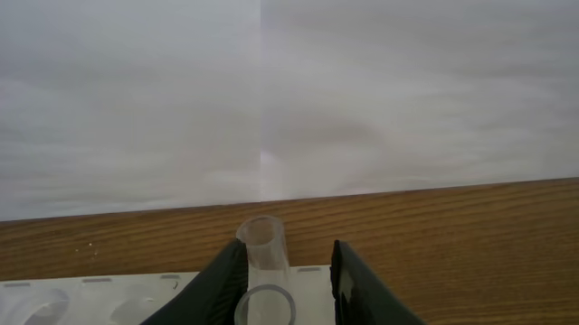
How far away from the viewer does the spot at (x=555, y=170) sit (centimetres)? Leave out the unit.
36.2
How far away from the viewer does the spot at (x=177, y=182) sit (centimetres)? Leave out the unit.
27.1
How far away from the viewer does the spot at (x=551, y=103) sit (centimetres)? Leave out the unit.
30.0
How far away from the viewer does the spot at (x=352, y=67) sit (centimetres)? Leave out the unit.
23.1
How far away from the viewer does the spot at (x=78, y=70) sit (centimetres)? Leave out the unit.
20.7
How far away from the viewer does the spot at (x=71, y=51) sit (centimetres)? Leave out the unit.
19.8
